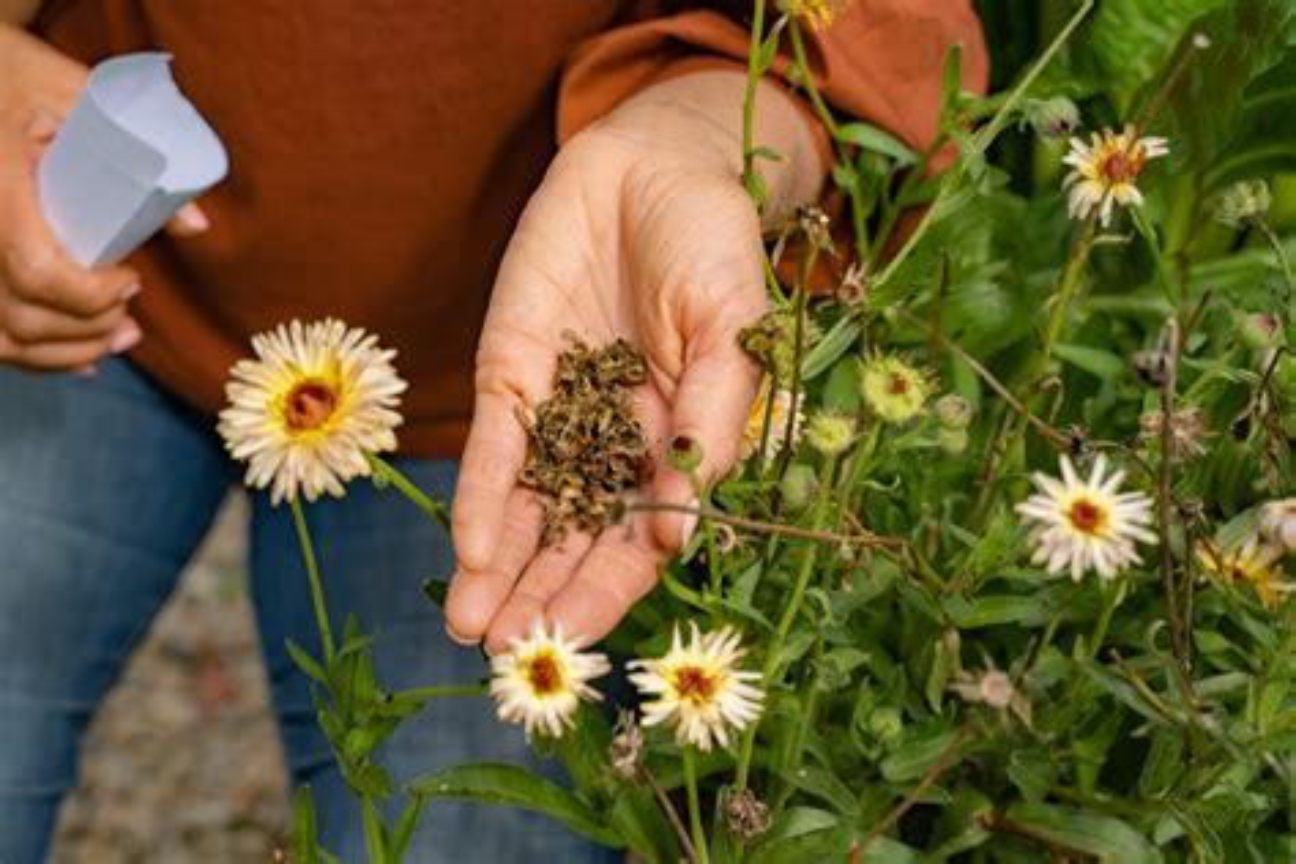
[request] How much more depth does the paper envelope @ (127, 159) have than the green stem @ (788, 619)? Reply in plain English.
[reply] Roughly 18.1 cm.
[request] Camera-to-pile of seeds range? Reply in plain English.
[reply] Around 87.8 cm.
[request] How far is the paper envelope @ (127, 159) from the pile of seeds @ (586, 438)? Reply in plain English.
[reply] It's about 20.4 cm.
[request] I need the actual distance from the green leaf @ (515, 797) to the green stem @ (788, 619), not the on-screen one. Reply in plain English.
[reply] roughly 11.5 cm
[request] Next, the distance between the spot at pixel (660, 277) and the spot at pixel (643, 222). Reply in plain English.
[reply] Straight line: 2.7 cm.
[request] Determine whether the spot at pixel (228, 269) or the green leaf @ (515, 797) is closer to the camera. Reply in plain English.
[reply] The green leaf @ (515, 797), it seems.
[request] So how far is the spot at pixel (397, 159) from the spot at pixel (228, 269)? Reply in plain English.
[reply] Estimated: 9.0 cm.
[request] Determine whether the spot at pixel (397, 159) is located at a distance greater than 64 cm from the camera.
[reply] Yes
